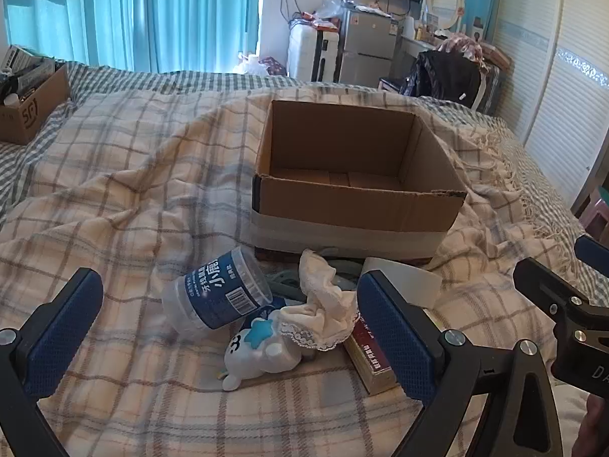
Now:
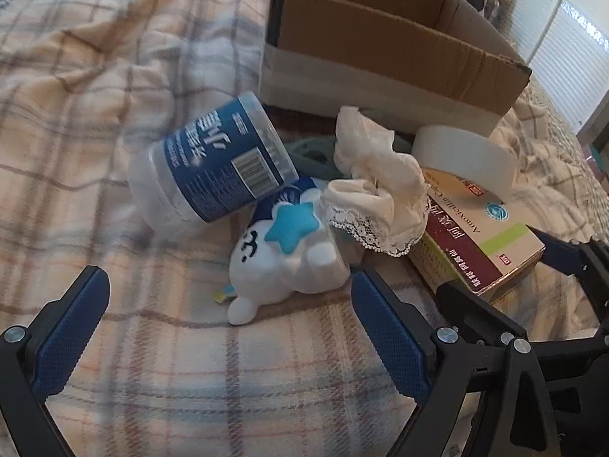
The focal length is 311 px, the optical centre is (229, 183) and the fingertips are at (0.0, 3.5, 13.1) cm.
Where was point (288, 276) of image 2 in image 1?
[255, 362]
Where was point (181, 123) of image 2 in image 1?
[197, 259]
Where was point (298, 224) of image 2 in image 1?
[262, 332]
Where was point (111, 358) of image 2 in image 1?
[147, 407]
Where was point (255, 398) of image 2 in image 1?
[233, 431]
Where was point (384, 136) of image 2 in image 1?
[322, 276]
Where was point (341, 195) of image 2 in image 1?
[287, 316]
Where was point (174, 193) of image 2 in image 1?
[191, 311]
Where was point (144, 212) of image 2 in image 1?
[171, 321]
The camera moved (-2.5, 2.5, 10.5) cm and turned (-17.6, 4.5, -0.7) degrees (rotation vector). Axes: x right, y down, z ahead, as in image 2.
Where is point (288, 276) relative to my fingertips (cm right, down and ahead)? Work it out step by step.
Match in image 1: (255, 362)
Lens distortion: noticeable, but triangulation still works here
With the camera's turn undone = (255, 362) rotated by (17.6, -4.5, 0.7) degrees = (227, 251)
Parallax in x = 227 - 288 = -61 px
Pixels from centre = 227 - 229 = -2 px
Depth = (focal length * move right - pixels from centre * move ahead) / parallax = (311 * (-2.5) - (-2) * 10.5) / (-61) = (-777.5 - (-21)) / (-61) = -756.5 / (-61) = 12.4 cm
Right of the camera ~ 2.5 cm
Down from the camera ~ 3.9 cm
Offset = (right, down, depth) - fingertips = (2.5, 3.9, 12.4) - (0.0, 3.5, 13.1) = (2.5, 0.4, -0.7) cm
Would closing now pinch that exact spot? maybe
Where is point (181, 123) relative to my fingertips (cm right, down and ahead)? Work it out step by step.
Match in image 1: (197, 259)
Lens distortion: too large to triangulate
Estimated depth ~ 23.4 cm
Right of the camera = (x - centre x) * depth / focal length = (181 - 229) * 23.4 / 311 = -3.6 cm
Down from the camera = (y - centre y) * depth / focal length = (123 - 183) * 23.4 / 311 = -4.5 cm
Offset = (right, down, depth) - fingertips = (-3.6, -4.5, 23.4) - (0.0, 3.5, 13.1) = (-3.6, -8.0, 10.3) cm
Would closing now pinch that exact spot? no
